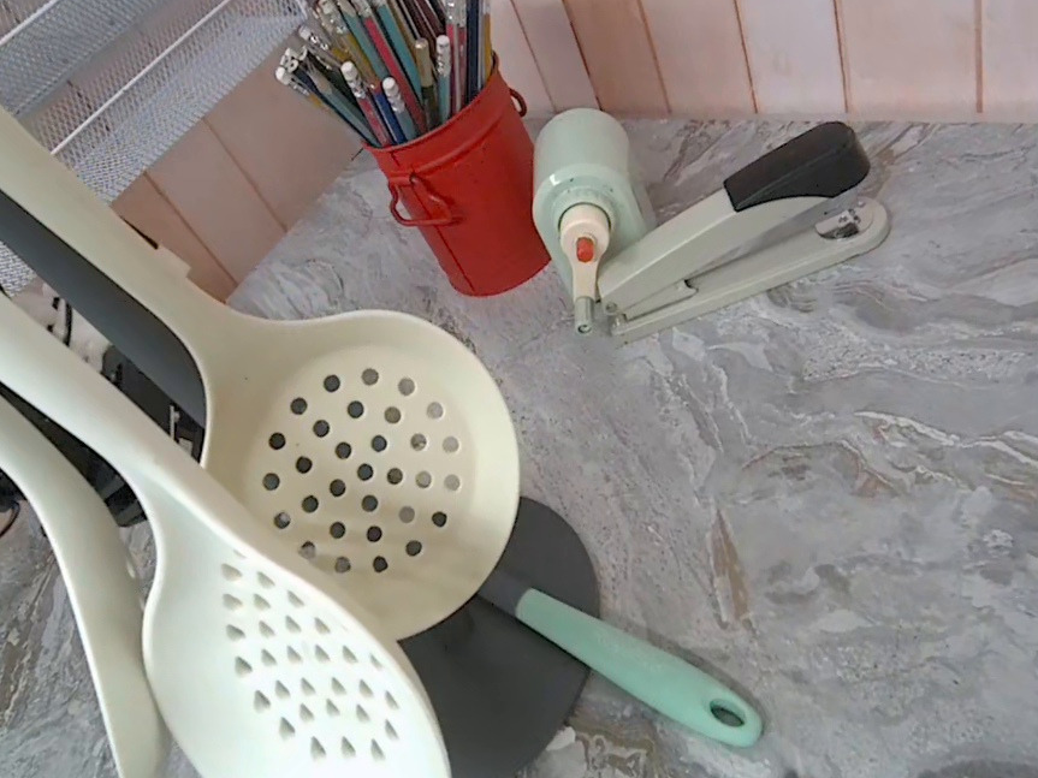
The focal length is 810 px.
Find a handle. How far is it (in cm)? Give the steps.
Location: (627, 661)
Edges: (517, 603), (760, 734)
Size in the image = sqrt((760 - 517)^2 + (734 - 603)^2) = 276 px
True size ≈ 11.2 cm
Depth = focal length * true size / size in the image = 810 * 11.2 / 276 = 32.9 cm
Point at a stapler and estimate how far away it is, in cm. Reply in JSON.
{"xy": [644, 271], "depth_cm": 42.9}
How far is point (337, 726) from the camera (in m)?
0.240
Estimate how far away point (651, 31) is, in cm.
58.0
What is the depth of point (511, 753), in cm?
33.0
